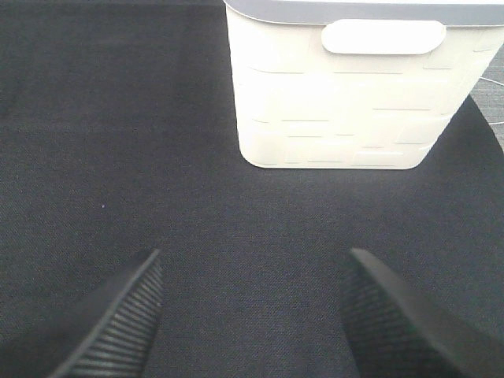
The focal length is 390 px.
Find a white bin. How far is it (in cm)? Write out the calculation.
Pixel: (353, 102)
Endpoints: (233, 84), (475, 84)
Size in the image = 475 − 233 = 242 px
True size ≈ 21.4 cm
Depth = focal length × true size / size in the image = 390 × 21.4 / 242 = 34.5 cm
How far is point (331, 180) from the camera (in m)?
0.44
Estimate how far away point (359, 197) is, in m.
0.43
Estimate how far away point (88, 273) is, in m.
0.37
